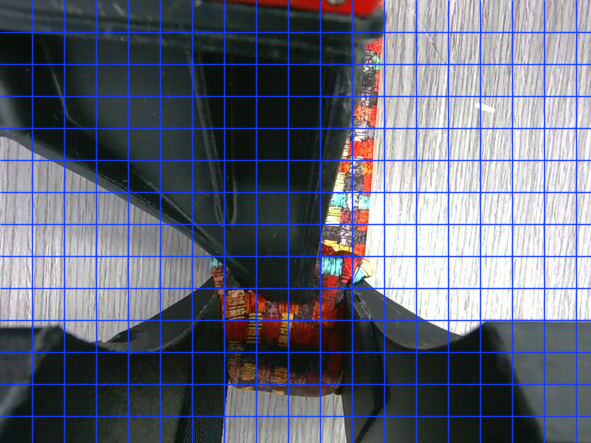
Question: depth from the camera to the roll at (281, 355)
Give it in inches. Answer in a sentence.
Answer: From where the picture was taken, the roll at (281, 355) is about 4.2 inches away.

